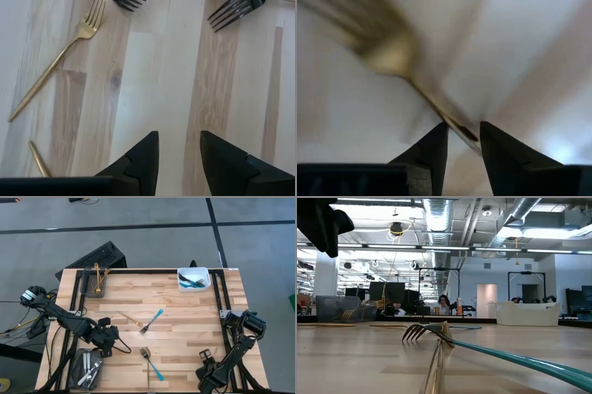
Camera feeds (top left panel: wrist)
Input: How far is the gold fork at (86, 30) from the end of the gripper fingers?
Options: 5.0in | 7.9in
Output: 7.9in
